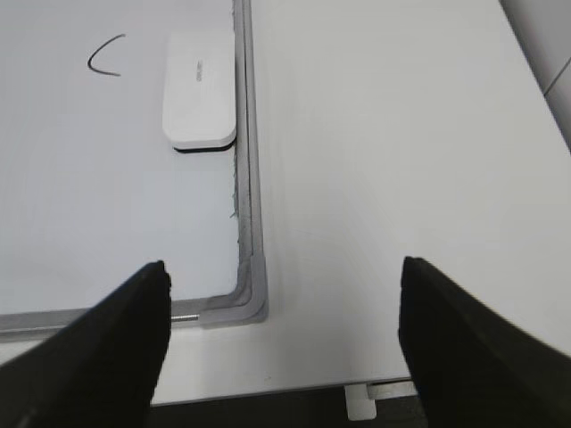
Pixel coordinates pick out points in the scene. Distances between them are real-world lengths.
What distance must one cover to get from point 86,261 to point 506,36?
449 mm

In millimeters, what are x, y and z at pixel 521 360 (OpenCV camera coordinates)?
(39, 27, 73)

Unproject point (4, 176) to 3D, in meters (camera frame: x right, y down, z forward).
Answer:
(-0.235, -0.018, 0.366)

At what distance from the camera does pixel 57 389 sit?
6.5 cm

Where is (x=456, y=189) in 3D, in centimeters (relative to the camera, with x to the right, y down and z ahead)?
(14.0, -0.7, 36.6)

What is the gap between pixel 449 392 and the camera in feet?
0.298

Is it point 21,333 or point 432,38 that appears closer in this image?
point 21,333

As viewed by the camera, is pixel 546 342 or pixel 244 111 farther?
pixel 244 111

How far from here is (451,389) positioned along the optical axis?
0.293 ft

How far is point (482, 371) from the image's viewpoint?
0.076 meters

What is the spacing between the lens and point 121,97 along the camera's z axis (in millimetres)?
409

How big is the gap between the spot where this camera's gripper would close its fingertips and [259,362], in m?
0.199

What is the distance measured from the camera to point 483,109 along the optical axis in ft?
1.336

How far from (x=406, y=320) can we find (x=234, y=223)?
23.6 cm

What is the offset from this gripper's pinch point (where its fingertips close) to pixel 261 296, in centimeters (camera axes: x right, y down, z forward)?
(-1.7, 4.3, 18.4)

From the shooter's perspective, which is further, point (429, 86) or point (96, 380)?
point (429, 86)

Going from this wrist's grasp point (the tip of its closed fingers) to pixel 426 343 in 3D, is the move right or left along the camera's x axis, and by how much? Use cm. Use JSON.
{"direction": "right", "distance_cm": 3.3}

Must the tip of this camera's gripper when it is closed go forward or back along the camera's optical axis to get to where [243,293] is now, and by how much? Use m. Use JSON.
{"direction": "forward", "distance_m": 0.187}

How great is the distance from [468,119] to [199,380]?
31.4 cm

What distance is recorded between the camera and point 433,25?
461 mm

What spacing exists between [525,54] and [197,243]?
405 mm

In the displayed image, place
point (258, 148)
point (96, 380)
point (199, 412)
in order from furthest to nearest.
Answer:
1. point (258, 148)
2. point (199, 412)
3. point (96, 380)

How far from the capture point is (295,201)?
0.359 metres

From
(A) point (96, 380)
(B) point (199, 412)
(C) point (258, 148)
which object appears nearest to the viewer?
(A) point (96, 380)

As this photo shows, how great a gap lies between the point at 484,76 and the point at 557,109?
0.270 feet

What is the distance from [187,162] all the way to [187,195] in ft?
0.106

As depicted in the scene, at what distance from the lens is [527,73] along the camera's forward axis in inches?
16.91
